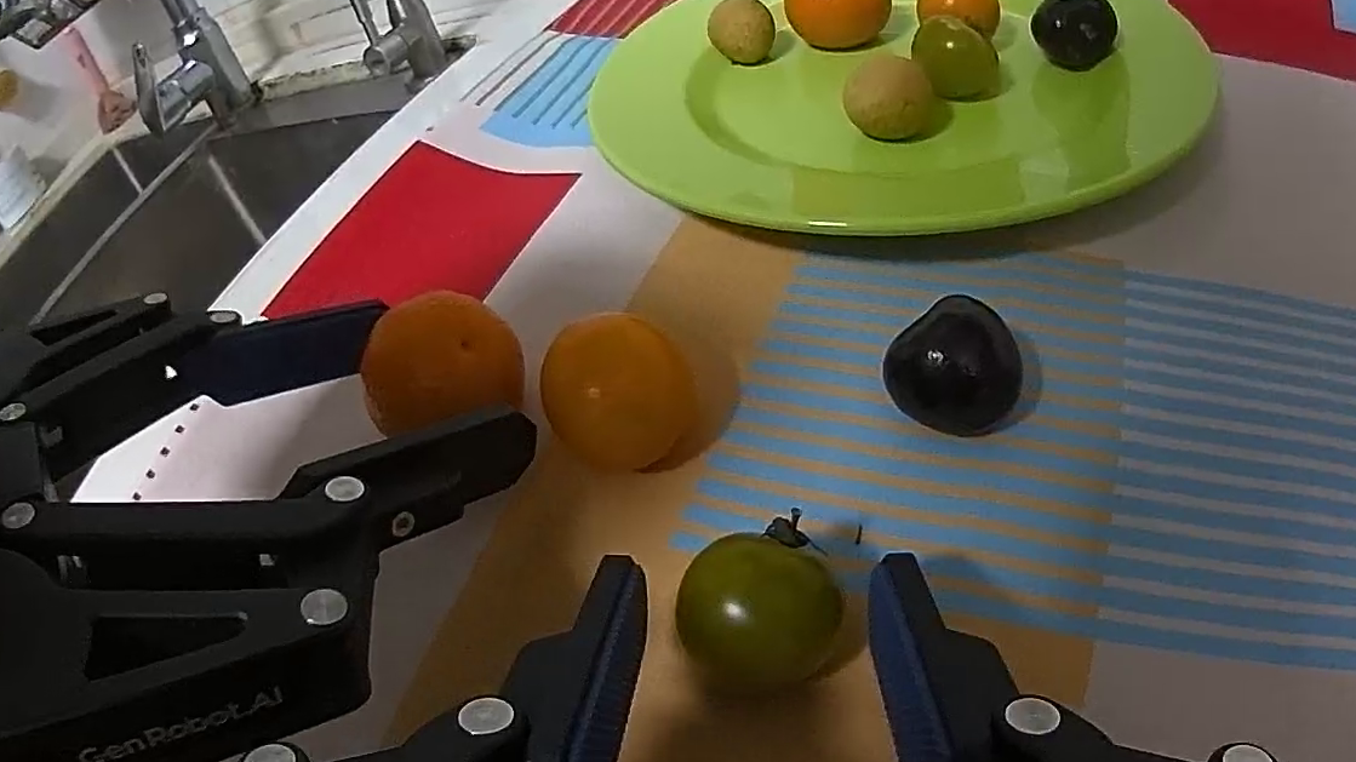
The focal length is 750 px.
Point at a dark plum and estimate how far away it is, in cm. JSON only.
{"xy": [955, 366], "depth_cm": 13.8}
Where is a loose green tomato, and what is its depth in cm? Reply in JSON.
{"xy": [761, 608], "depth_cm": 11.1}
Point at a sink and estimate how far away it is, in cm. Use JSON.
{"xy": [177, 196], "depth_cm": 44.7}
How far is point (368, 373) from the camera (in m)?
0.153
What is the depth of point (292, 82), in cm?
47.8
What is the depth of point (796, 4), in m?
0.253
